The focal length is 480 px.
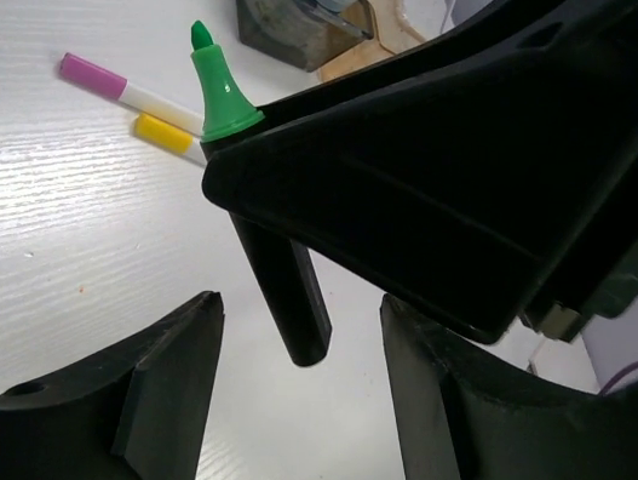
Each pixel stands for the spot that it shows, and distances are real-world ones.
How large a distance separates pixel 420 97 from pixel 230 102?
0.050 meters

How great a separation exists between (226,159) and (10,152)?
0.530ft

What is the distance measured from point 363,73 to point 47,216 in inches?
6.73

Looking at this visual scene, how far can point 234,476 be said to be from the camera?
0.257 meters

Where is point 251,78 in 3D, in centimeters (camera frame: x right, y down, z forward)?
(-4.8, -11.5, 34.0)

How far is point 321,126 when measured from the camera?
0.103 meters

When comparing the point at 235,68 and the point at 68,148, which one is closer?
the point at 68,148

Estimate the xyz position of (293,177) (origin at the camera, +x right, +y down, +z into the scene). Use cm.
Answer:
(-0.6, -1.4, 10.9)

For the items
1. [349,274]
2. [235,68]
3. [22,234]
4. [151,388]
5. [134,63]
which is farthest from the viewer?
[349,274]

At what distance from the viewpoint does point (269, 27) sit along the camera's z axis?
1.083 feet

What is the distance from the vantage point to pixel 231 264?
0.950 feet

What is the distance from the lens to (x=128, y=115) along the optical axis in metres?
0.264

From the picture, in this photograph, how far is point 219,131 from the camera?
11.8 cm

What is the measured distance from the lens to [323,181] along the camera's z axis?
0.107 metres

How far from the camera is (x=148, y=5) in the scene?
0.290m

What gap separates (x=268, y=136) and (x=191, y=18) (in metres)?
0.249

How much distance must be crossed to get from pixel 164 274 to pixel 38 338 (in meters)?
0.069

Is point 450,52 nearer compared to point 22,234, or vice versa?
point 450,52

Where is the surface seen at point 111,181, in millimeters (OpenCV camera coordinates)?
(-108, -31, 248)

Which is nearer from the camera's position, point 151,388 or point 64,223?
point 151,388

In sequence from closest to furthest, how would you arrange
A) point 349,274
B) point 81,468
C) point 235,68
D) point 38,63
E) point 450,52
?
point 81,468 < point 450,52 < point 38,63 < point 235,68 < point 349,274

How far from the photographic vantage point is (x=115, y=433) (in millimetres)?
74

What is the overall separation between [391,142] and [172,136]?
7.98 inches
